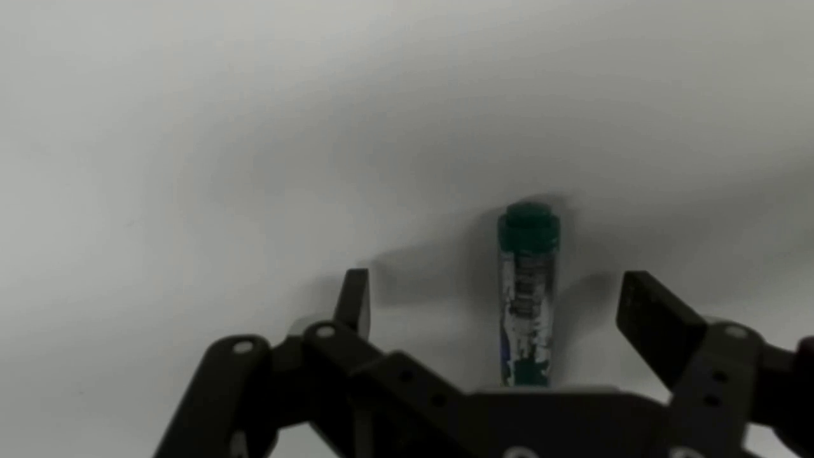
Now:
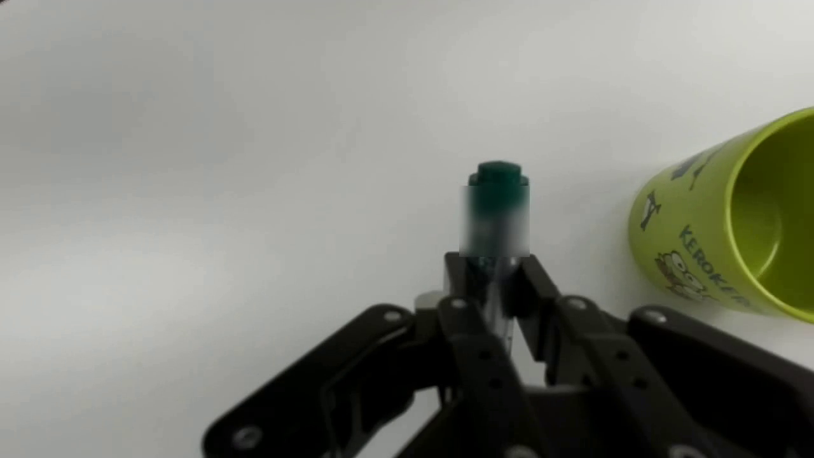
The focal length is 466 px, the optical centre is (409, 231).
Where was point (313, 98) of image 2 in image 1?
out of view
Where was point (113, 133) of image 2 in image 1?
out of view
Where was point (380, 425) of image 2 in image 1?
on the gripper
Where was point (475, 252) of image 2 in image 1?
moved
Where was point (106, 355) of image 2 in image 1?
[26, 378]
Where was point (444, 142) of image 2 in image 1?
[622, 33]
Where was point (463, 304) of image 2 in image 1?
on the gripper
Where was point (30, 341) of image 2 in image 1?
out of view
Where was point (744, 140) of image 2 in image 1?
out of view
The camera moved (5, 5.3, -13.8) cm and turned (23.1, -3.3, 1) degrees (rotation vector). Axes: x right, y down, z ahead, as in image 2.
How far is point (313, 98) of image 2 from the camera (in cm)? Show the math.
Match in image 1: out of view, so can't triangulate
Estimated depth ≈ 29.3 cm
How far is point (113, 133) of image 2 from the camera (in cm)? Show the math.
Match in image 1: out of view, so can't triangulate
Estimated depth ≈ 30.2 cm
